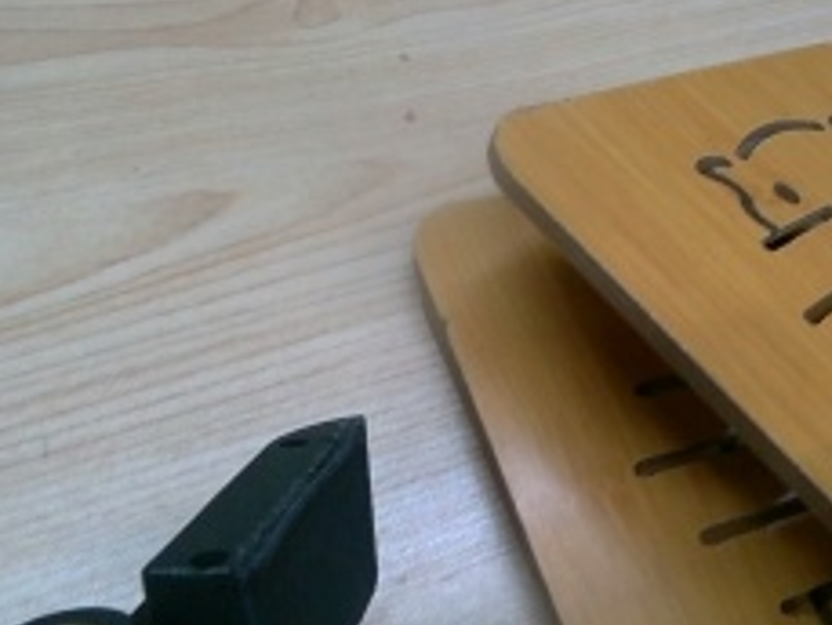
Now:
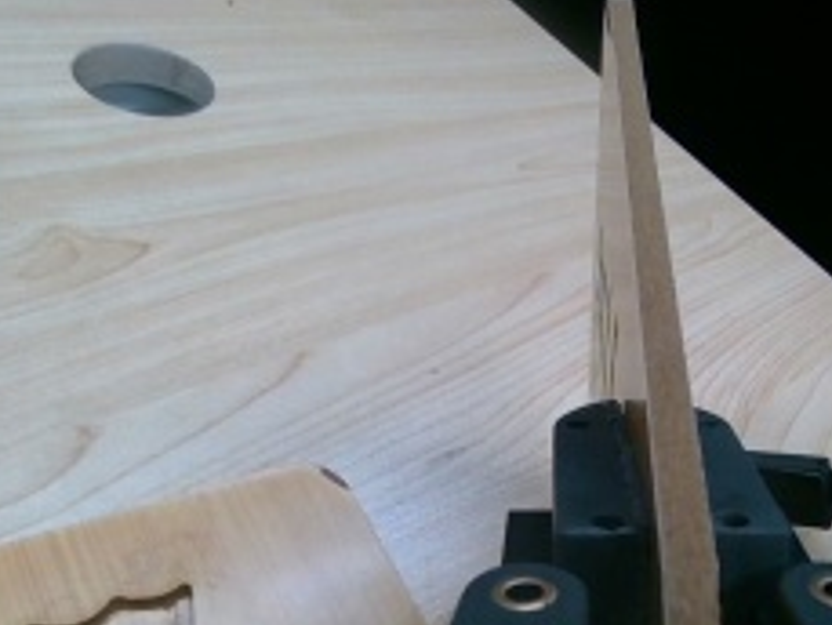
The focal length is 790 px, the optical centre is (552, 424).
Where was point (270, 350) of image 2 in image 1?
out of view
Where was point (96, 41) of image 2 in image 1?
out of view
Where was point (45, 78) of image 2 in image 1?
out of view
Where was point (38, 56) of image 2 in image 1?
out of view
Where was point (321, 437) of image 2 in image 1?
out of view
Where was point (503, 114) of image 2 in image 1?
out of view
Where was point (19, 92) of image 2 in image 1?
out of view
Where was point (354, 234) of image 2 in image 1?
out of view
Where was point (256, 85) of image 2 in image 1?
out of view
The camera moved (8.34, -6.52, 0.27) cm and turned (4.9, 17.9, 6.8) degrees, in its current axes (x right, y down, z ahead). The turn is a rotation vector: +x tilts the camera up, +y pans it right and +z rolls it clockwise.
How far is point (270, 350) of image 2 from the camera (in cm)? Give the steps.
Match in image 1: out of view, so can't triangulate
Estimated depth ≈ 24.4 cm
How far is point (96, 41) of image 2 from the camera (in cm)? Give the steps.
Match in image 1: out of view, so can't triangulate
Estimated depth ≈ 30.7 cm
